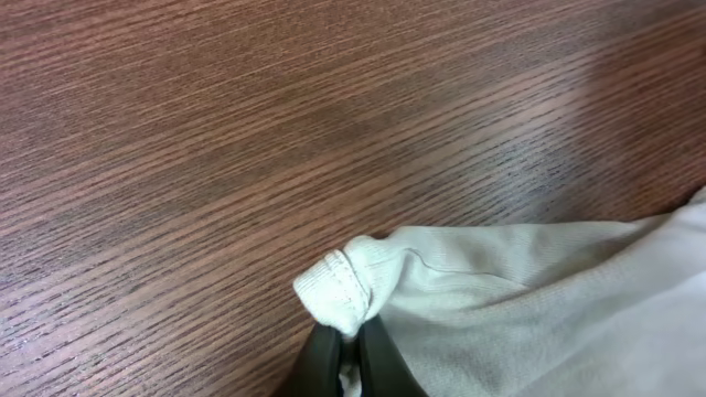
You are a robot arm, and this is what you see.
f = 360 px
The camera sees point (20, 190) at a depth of 9cm.
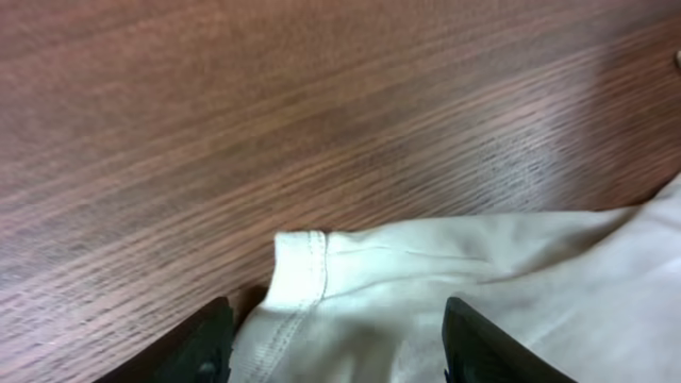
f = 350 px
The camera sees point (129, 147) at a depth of 11cm.
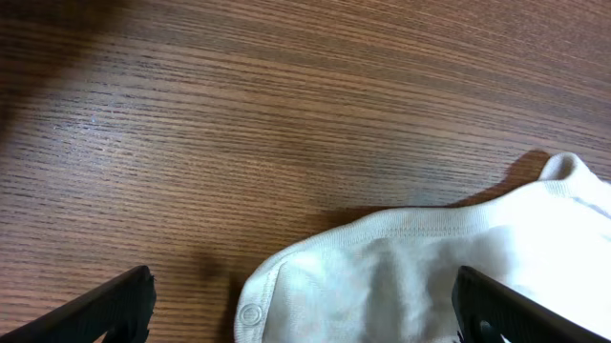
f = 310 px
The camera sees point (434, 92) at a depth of 15cm.
